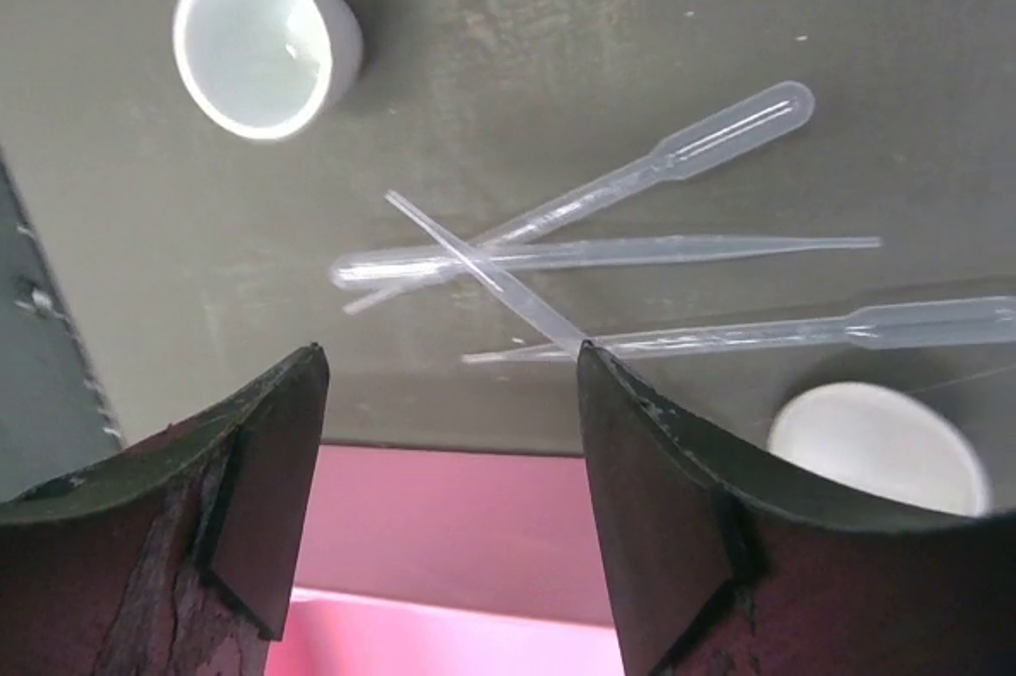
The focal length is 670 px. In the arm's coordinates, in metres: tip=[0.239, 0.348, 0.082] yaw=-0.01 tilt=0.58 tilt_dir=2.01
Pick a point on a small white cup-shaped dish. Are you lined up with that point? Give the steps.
Small white cup-shaped dish: at (268, 41)
Going straight down, the gripper lands at: (514, 263)
Offset right in the picture ≈ -0.069 m
Offset up in the picture ≈ 0.065 m
Picture right, in the arm's axes = (cos(yaw), sin(yaw)) = (cos(-0.01), sin(-0.01)) = (1.000, -0.010)
Picture up, in the arm's axes = (-sin(yaw), cos(yaw)) = (0.010, 1.000)
Move = offset right × picture right + offset up × picture up = -0.069 × (1.000, -0.010) + 0.065 × (0.010, 1.000) = (-0.068, 0.066) m
Goal = tip + move = (0.239, 0.348) + (-0.068, 0.066) = (0.171, 0.414) m
Length of the move = √((-0.068)² + 0.066²) = 0.095 m
Lined up (within 0.02 m)? 0.095 ≥ 0.02, so no
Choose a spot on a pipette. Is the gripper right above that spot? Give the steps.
Pipette: at (773, 112)
Going straight down, the gripper lands at: (514, 263)
Offset right in the picture ≈ 0.068 m
Offset up in the picture ≈ 0.050 m
Picture right, in the arm's axes = (cos(yaw), sin(yaw)) = (cos(-0.01), sin(-0.01)) = (1.000, -0.010)
Picture up, in the arm's axes = (-sin(yaw), cos(yaw)) = (0.010, 1.000)
Move = offset right × picture right + offset up × picture up = 0.068 × (1.000, -0.010) + 0.050 × (0.010, 1.000) = (0.069, 0.049) m
Goal = tip + move = (0.239, 0.348) + (0.069, 0.049) = (0.308, 0.397) m
Length of the move = √(0.069² + 0.049²) = 0.085 m
Lined up (within 0.02 m)? 0.085 ≥ 0.02, so no
